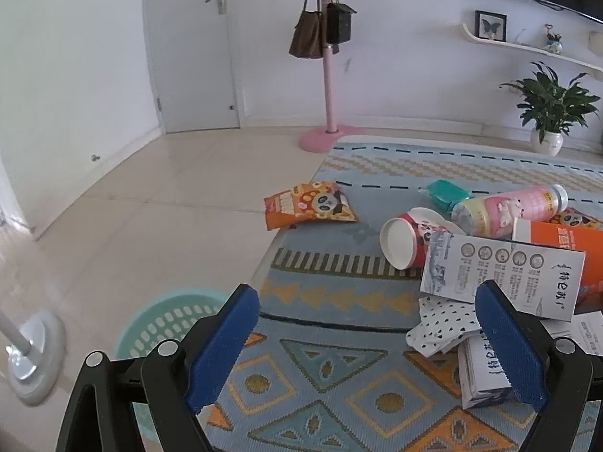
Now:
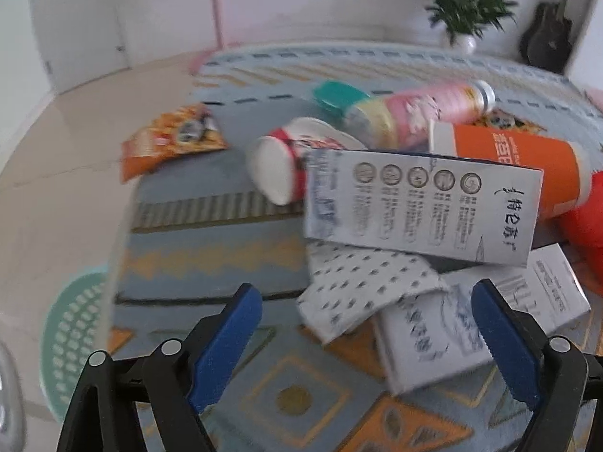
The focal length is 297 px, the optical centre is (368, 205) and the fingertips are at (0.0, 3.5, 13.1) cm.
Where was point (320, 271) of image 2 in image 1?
[427, 316]
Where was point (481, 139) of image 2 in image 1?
[549, 232]
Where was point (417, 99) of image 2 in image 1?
[507, 201]
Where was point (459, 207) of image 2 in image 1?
[527, 277]
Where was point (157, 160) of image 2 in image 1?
[298, 219]
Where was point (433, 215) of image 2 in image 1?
[510, 282]
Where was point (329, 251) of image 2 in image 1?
[435, 303]
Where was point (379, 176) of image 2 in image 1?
[477, 253]
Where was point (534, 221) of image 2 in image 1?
[577, 288]
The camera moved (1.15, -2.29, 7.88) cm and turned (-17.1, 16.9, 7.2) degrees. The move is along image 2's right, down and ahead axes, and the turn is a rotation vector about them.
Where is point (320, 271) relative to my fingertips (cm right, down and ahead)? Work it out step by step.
Match in image 1: (427, 316)
Lens distortion: too large to triangulate
Depth ≈ 16.4 cm
Right of the camera = (x - centre x) * depth / focal length = (320 - 368) * 16.4 / 297 = -2.7 cm
Down from the camera = (y - centre y) * depth / focal length = (271 - 205) * 16.4 / 297 = 3.6 cm
From the fingertips = (right, down, depth) - fingertips = (-2.7, 3.6, 16.4) - (0.0, 3.5, 13.1) = (-2.7, 0.1, 3.3) cm
Between the fingers? no
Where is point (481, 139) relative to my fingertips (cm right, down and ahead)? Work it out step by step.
Match in image 1: (549, 232)
Lens distortion: too large to triangulate
Depth ≈ 19.0 cm
Right of the camera ≈ 7.7 cm
Down from the camera ≈ -4.6 cm
From the fingertips = (right, down, depth) - fingertips = (7.7, -4.6, 19.0) - (0.0, 3.5, 13.1) = (7.7, -8.1, 5.9) cm
Between the fingers? no
